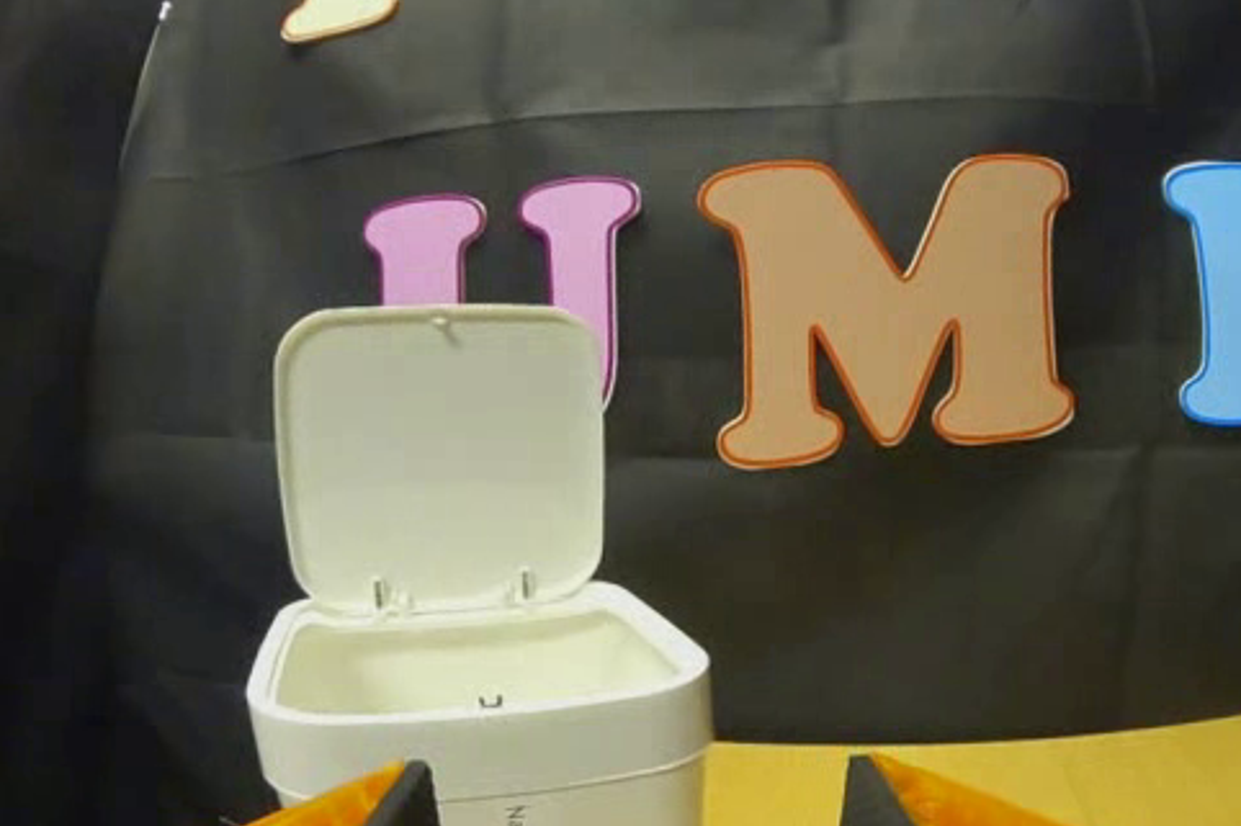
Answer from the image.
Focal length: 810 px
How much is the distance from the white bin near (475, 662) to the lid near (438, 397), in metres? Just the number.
0.17
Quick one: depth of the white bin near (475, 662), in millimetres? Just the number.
434
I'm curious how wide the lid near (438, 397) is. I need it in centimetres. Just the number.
18
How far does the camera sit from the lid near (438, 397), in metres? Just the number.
0.43
